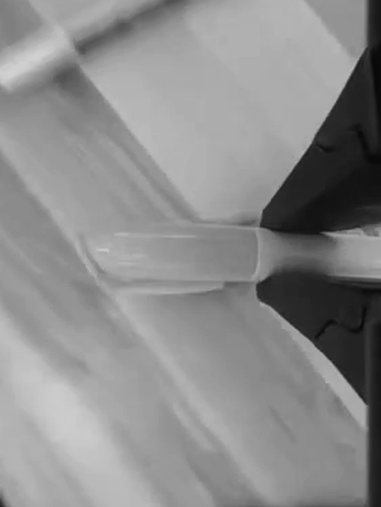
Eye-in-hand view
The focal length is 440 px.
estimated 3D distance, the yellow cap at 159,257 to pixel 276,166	92 mm
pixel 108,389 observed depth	155 mm
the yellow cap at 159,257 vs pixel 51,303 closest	the yellow cap at 159,257
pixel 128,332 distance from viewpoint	159 mm
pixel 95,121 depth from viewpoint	173 mm
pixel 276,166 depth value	169 mm
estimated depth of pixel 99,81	176 mm
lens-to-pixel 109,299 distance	161 mm
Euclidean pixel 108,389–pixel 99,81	116 mm
